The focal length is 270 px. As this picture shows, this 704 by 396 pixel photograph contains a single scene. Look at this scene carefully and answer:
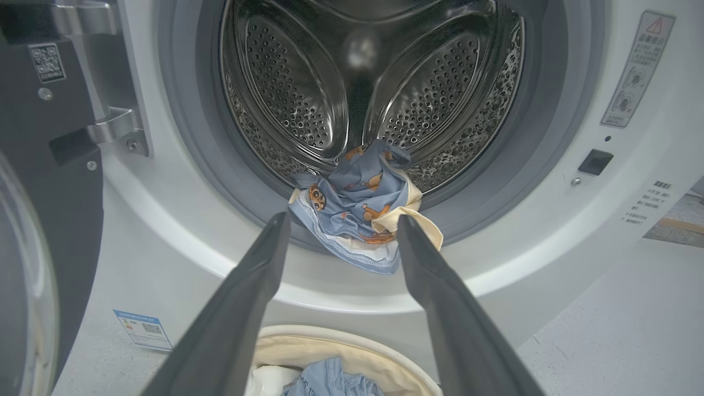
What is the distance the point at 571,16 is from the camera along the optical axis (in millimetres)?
171

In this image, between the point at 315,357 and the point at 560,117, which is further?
the point at 315,357

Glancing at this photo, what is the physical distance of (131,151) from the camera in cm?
23.8

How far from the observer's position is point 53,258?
0.559ft

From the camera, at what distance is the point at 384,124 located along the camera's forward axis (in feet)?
1.919

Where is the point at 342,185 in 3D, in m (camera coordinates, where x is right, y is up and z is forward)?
(-0.008, 0.007, 0.351)

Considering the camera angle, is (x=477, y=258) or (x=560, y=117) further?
(x=477, y=258)

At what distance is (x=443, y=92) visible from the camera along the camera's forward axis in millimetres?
546

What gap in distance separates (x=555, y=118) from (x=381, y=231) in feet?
0.607

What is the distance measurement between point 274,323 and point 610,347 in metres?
0.860

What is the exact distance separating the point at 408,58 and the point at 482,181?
327 mm

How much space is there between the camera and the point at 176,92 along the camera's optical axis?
0.684ft

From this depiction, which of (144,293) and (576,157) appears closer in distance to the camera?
(576,157)

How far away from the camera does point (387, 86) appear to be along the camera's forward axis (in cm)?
54.1

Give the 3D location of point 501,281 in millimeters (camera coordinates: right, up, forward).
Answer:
(177, -105, 311)

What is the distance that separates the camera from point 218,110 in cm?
25.4

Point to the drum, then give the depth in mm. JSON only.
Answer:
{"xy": [359, 95], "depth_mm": 560}

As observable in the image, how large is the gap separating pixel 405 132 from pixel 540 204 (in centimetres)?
36.3
